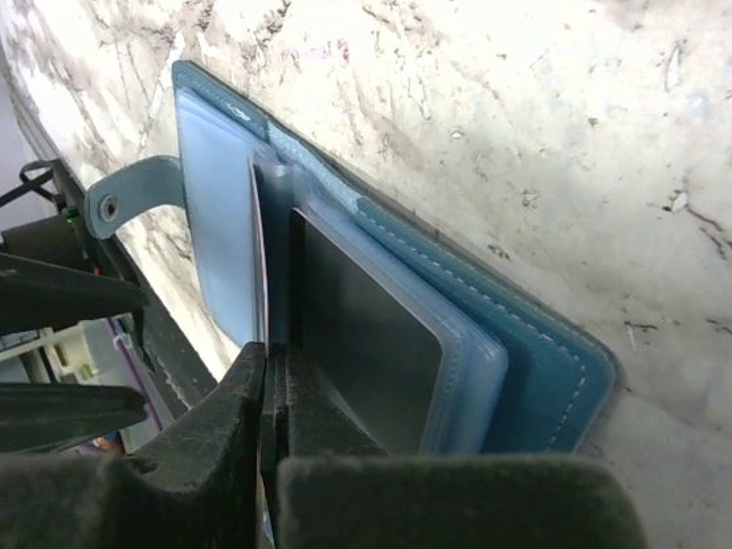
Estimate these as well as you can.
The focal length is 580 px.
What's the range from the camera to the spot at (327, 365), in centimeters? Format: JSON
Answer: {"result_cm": 15}
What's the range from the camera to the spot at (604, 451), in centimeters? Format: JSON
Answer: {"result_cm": 10}
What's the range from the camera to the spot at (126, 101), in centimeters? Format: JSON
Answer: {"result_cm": 25}
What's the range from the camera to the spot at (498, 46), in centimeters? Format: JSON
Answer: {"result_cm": 9}
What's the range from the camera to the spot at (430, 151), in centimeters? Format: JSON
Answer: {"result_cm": 11}
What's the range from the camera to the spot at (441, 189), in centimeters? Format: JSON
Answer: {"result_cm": 11}
